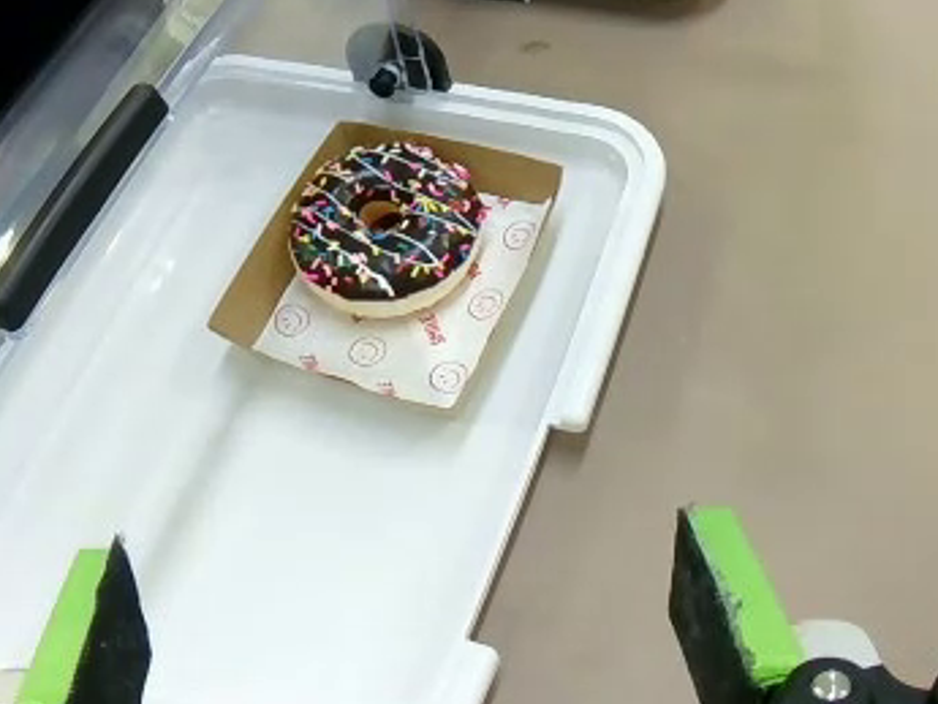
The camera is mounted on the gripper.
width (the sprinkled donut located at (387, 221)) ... 88 mm
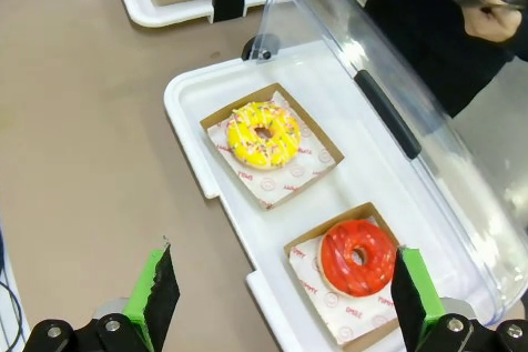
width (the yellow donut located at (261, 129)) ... 95 mm
